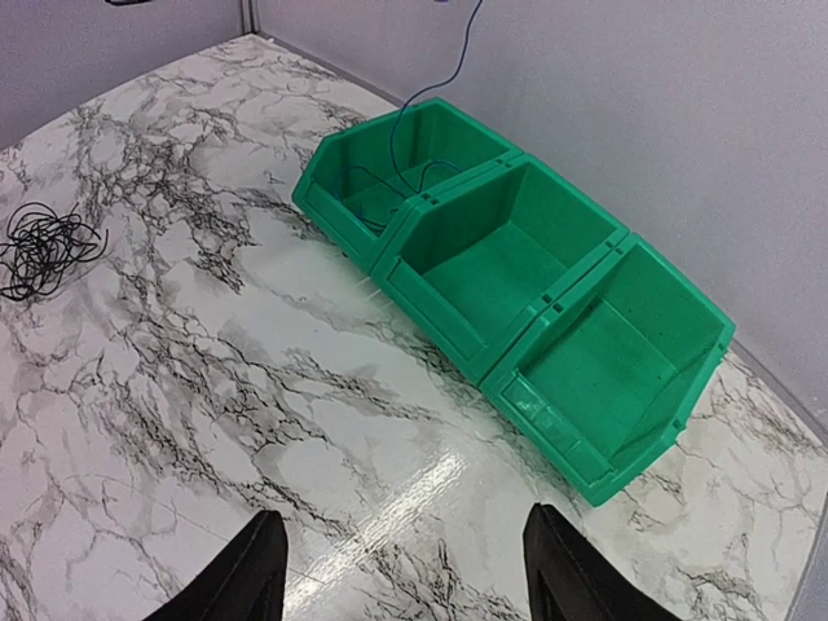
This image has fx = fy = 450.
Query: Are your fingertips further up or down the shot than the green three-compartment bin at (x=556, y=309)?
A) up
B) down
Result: B)
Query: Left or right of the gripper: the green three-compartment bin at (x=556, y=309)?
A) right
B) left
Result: A)
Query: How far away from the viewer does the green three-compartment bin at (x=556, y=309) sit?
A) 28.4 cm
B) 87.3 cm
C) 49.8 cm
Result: A)
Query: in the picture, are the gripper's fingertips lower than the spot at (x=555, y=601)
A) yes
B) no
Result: B)
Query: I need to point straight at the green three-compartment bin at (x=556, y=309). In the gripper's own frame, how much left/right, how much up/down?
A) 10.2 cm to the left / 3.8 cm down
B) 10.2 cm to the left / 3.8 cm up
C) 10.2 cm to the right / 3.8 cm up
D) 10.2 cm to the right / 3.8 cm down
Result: D)
